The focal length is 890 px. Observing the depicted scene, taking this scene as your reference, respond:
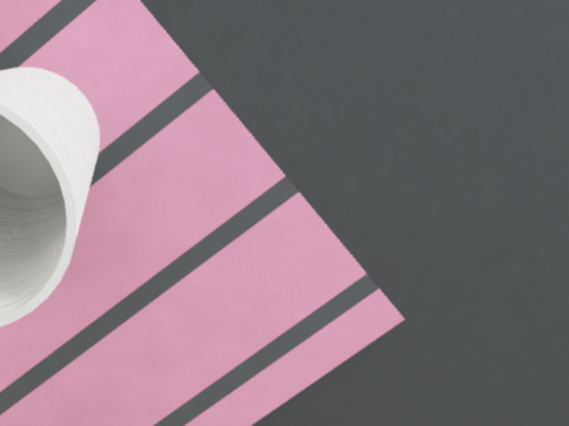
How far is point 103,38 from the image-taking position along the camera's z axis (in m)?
0.357

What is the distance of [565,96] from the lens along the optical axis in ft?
1.202

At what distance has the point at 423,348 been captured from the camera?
405 mm

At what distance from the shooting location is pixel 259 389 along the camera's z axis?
41.1 cm

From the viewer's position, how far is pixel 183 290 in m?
0.394

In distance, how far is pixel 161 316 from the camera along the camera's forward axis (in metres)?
0.398

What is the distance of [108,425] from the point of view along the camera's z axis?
0.417 m

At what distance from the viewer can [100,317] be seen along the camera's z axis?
0.399m

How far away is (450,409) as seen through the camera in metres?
0.415
